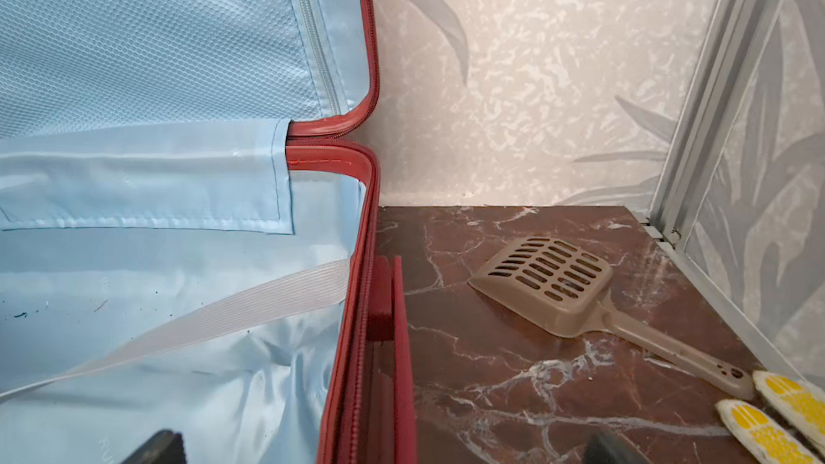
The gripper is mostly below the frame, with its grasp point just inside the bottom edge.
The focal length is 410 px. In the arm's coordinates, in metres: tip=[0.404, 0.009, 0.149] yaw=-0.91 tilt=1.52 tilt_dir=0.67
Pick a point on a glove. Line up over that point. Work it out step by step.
Glove: at (800, 460)
Spot straight below the gripper: below the picture
Error right in the picture ≈ 0.226 m
Error up in the picture ≈ 0.078 m
Picture right, in the arm's axes = (cos(yaw), sin(yaw)) = (cos(-0.91), sin(-0.91)) = (0.614, -0.790)
Picture up, in the arm's axes = (-sin(yaw), cos(yaw)) = (0.790, 0.614)
Move = error right × picture right + error up × picture up = 0.226 × (0.614, -0.790) + 0.078 × (0.790, 0.614) = (0.200, -0.131) m
New position = tip + move = (0.404, 0.009) + (0.200, -0.131) = (0.604, -0.122) m
Distance to move = √(0.200² + (-0.131)²) = 0.239 m
Lined up before moving (within 0.02 m)? 0.239 ≥ 0.02, so no
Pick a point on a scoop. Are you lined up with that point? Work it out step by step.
Scoop: at (541, 284)
Spot straight below the gripper: below the picture
Error right in the picture ≈ 0.120 m
Error up in the picture ≈ 0.200 m
Picture right, in the arm's axes = (cos(yaw), sin(yaw)) = (cos(-0.91), sin(-0.91)) = (0.614, -0.790)
Picture up, in the arm's axes = (-sin(yaw), cos(yaw)) = (0.790, 0.614)
Move = error right × picture right + error up × picture up = 0.120 × (0.614, -0.790) + 0.200 × (0.790, 0.614) = (0.232, 0.028) m
New position = tip + move = (0.404, 0.009) + (0.232, 0.028) = (0.636, 0.037) m
Distance to move = √(0.232² + 0.028²) = 0.234 m
Lined up (within 0.02 m)? 0.234 ≥ 0.02, so no
